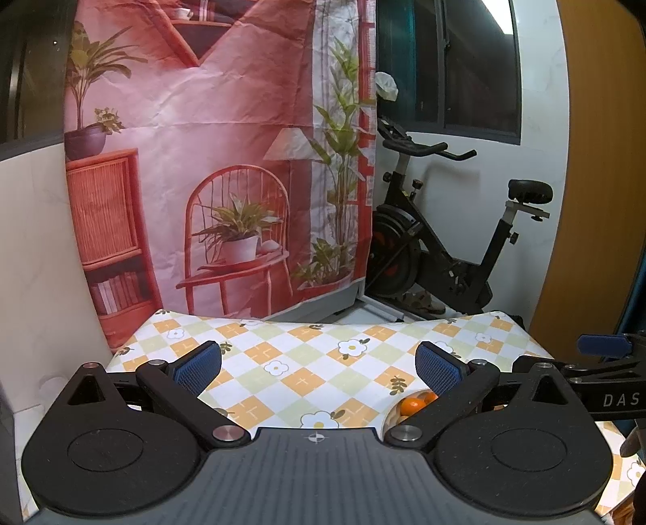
[request] What is the distance between the camera and the spot at pixel (483, 125), in centimetres?
[reply] 130 centimetres
[request] Please report the distance between the lens and the spot at pixel (183, 344). Measure in centimetres.
[reply] 56 centimetres
[request] Estimate the distance between the camera and the spot at pixel (94, 309). Measure in centimetres.
[reply] 71 centimetres
[request] What's the depth to the spot at pixel (399, 274), in centimetres?
[reply] 153 centimetres
